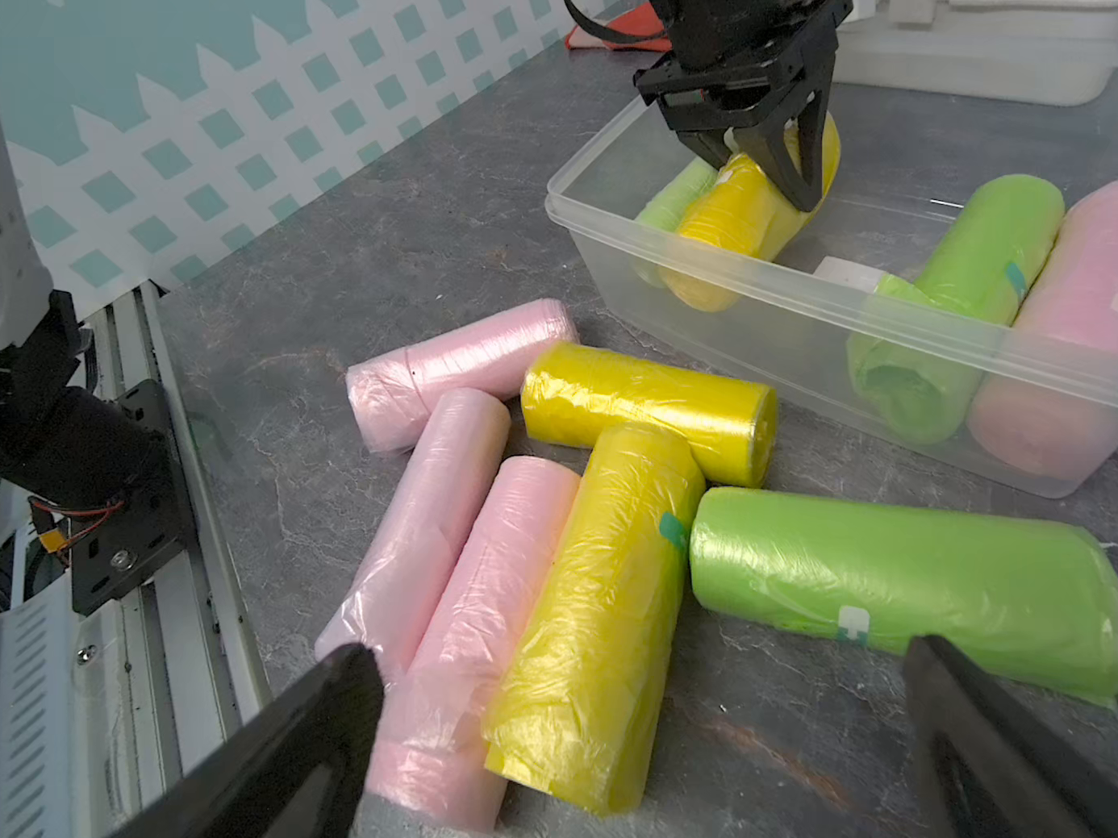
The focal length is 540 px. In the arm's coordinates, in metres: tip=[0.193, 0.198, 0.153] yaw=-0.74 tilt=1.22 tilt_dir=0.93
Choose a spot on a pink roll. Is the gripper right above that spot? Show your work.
Pink roll: pixel (478, 356)
Where the gripper would land: (733, 804)
Gap right in the picture ≈ -0.125 m
Gap up in the picture ≈ 0.200 m
Picture right, in the arm's axes = (cos(yaw), sin(yaw)) = (cos(-0.74), sin(-0.74)) = (0.738, -0.674)
Picture up, in the arm's axes = (-sin(yaw), cos(yaw)) = (0.674, 0.738)
Move = gap right × picture right + gap up × picture up = -0.125 × (0.738, -0.674) + 0.200 × (0.674, 0.738) = (0.043, 0.232) m
Target = tip + move = (0.193, 0.198) + (0.043, 0.232) = (0.236, 0.430) m
Distance to move = √(0.043² + 0.232²) = 0.236 m
Lined up (within 0.02 m)? 0.236 ≥ 0.02, so no
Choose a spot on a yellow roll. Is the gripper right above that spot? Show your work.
Yellow roll: pixel (569, 726)
Where the gripper would land: (733, 804)
Gap right in the picture ≈ -0.047 m
Gap up in the picture ≈ 0.014 m
Picture right, in the arm's axes = (cos(yaw), sin(yaw)) = (cos(-0.74), sin(-0.74)) = (0.738, -0.674)
Picture up, in the arm's axes = (-sin(yaw), cos(yaw)) = (0.674, 0.738)
Move = gap right × picture right + gap up × picture up = -0.047 × (0.738, -0.674) + 0.014 × (0.674, 0.738) = (-0.025, 0.042) m
Target = tip + move = (0.193, 0.198) + (-0.025, 0.042) = (0.168, 0.240) m
Distance to move = √((-0.025)² + 0.042²) = 0.049 m
Lined up (within 0.02 m)? 0.049 ≥ 0.02, so no
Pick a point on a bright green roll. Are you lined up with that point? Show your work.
Bright green roll: pixel (876, 575)
Where the gripper would land: (733, 804)
Gap right in the picture ≈ 0.063 m
Gap up in the picture ≈ 0.057 m
Picture right, in the arm's axes = (cos(yaw), sin(yaw)) = (cos(-0.74), sin(-0.74)) = (0.738, -0.674)
Picture up, in the arm's axes = (-sin(yaw), cos(yaw)) = (0.674, 0.738)
Move = gap right × picture right + gap up × picture up = 0.063 × (0.738, -0.674) + 0.057 × (0.674, 0.738) = (0.085, 0.000) m
Target = tip + move = (0.193, 0.198) + (0.085, 0.000) = (0.278, 0.198) m
Distance to move = √(0.085² + 0.000²) = 0.085 m
Lined up (within 0.02 m)? 0.085 ≥ 0.02, so no
